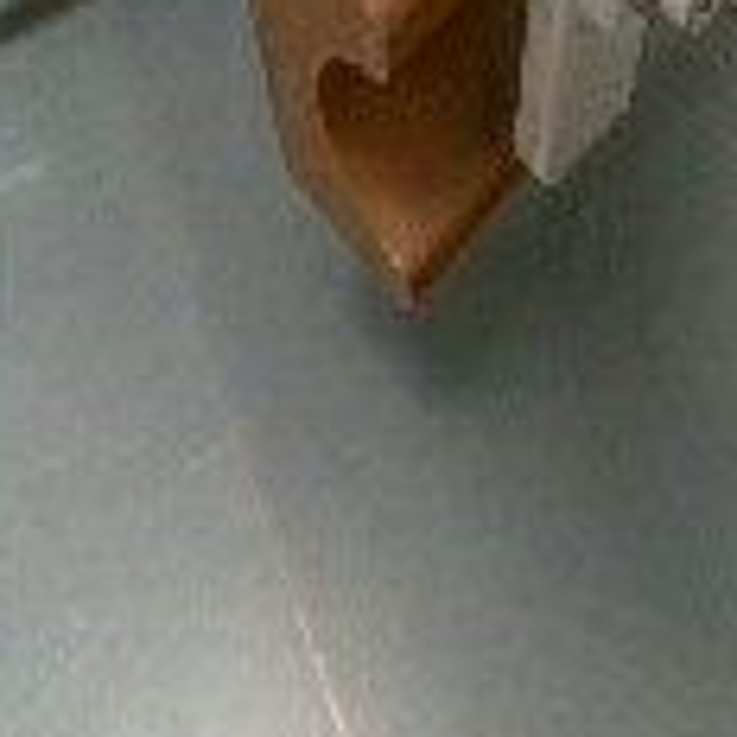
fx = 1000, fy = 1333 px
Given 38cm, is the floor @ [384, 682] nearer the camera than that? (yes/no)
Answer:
Yes.
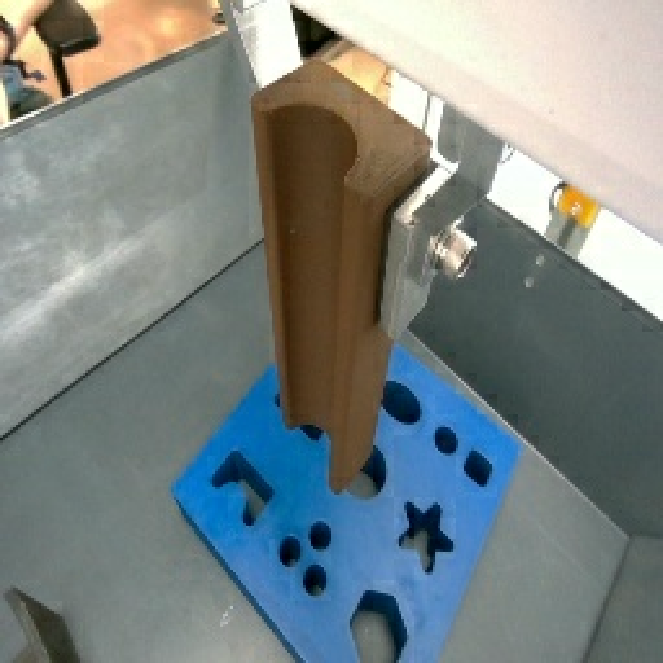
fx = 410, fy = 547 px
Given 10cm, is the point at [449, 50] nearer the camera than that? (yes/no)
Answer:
Yes.
